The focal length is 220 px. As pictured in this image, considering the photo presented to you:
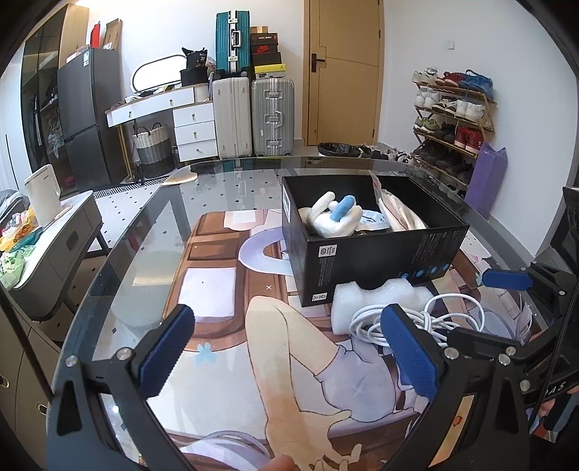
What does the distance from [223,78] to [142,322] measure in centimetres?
184.9

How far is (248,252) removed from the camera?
9.70 inches

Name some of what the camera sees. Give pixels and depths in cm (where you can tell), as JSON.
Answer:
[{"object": "white kettle", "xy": [41, 199]}, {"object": "white foam block", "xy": [376, 300], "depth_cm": 15.3}, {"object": "black cardboard box", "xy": [368, 259], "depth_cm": 16.5}, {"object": "coiled white charging cable", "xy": [429, 323]}, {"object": "shoe rack", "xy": [452, 120]}, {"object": "round glass table", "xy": [144, 232]}]

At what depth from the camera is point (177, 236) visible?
10.71 inches

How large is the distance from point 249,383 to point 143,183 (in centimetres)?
200.8

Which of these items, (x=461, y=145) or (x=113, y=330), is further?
(x=461, y=145)

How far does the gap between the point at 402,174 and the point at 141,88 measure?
230.2 cm

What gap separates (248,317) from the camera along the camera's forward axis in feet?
0.591

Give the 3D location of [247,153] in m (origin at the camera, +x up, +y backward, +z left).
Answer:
(0.739, -1.764, 0.344)

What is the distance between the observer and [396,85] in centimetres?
174.3

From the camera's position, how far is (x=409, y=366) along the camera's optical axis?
0.229 feet

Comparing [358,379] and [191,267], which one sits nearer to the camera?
[358,379]

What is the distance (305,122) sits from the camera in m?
2.121

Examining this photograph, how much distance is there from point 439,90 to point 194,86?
6.145ft

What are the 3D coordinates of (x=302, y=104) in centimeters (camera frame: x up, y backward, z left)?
(141.1, -199.0, -14.9)

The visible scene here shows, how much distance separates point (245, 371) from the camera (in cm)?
14.1

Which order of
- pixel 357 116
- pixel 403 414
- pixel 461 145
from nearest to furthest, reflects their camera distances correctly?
1. pixel 403 414
2. pixel 461 145
3. pixel 357 116

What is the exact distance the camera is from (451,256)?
0.191m
